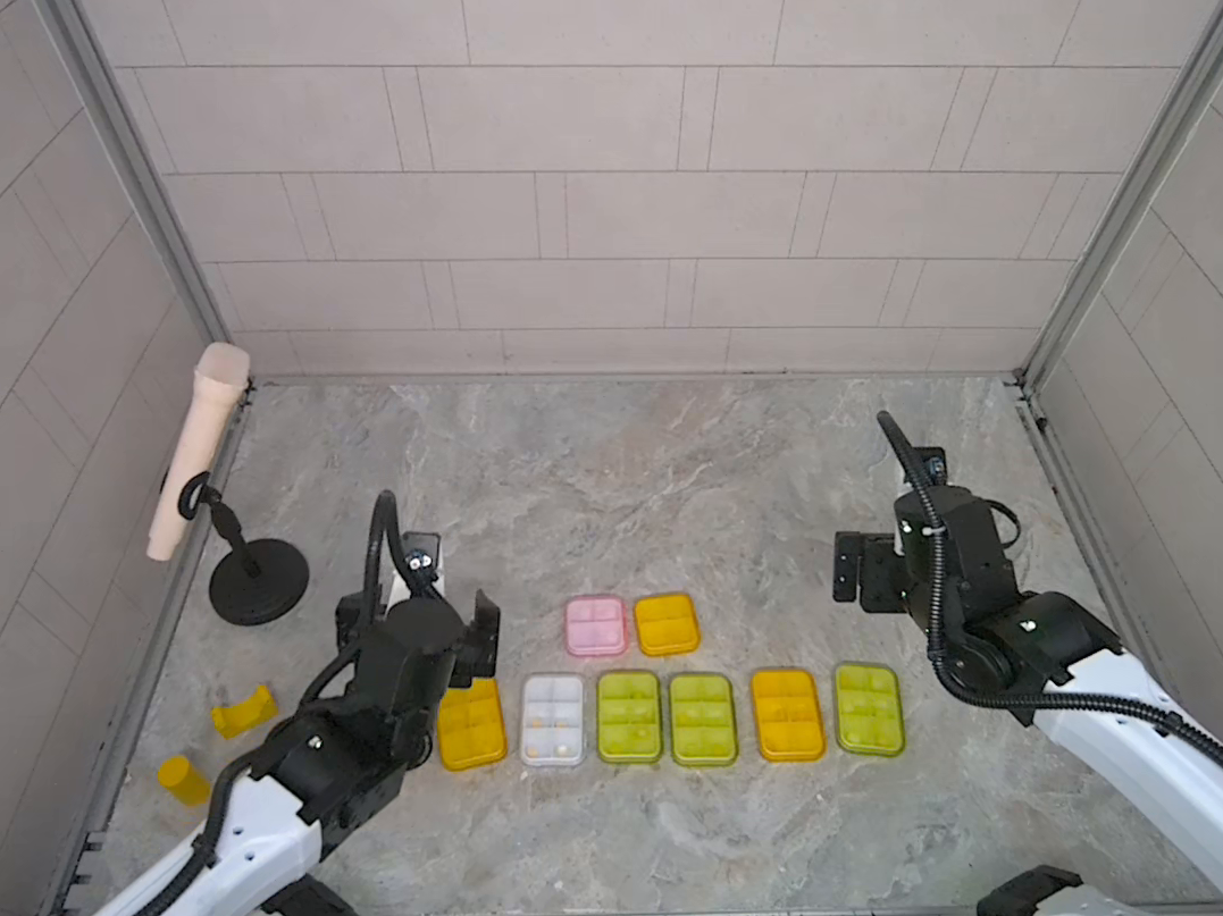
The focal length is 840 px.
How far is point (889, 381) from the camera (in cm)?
123.2
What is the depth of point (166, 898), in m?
0.466
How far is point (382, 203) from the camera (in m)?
1.047
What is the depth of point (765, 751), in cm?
86.9
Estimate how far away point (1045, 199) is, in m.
1.049
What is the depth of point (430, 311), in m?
1.174
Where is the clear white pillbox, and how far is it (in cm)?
(552, 712), 89.7 cm
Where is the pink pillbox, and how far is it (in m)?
(595, 624), 0.956 m
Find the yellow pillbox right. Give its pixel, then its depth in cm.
(790, 727), 88.3 cm
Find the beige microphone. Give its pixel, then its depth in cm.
(219, 380), 79.8 cm
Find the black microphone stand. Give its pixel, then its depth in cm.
(252, 573), 99.1 cm
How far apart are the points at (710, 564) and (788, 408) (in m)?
0.294
